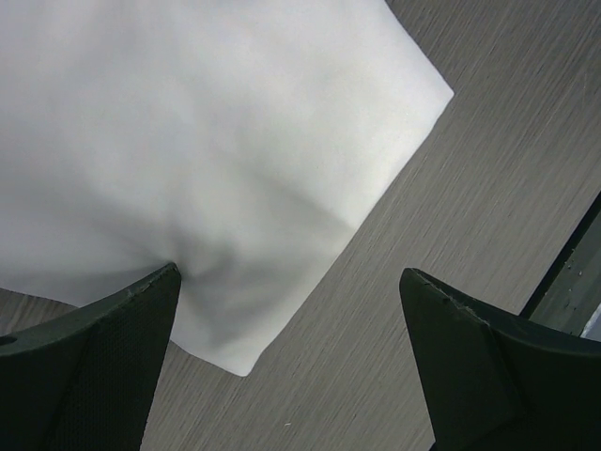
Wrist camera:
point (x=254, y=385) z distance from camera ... 20.1 centimetres
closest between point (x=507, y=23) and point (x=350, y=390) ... point (x=507, y=23)
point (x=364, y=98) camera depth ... 14.5 centimetres
